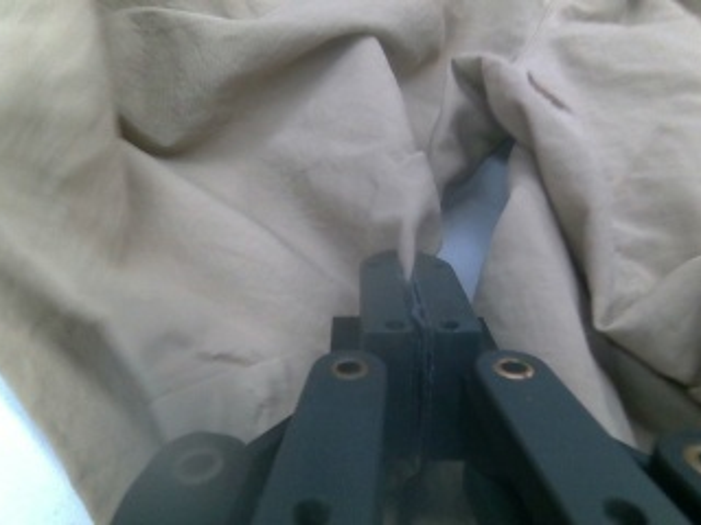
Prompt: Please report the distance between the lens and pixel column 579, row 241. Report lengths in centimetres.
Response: 13.2 cm

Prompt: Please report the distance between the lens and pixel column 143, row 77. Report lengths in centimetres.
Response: 14.6 cm

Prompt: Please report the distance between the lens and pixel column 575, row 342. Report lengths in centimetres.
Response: 10.1 cm

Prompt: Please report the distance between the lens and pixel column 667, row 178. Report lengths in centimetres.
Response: 14.7 cm

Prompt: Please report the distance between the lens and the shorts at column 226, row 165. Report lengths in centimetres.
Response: 15.3 cm

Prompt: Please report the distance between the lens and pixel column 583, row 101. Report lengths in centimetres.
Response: 17.0 cm

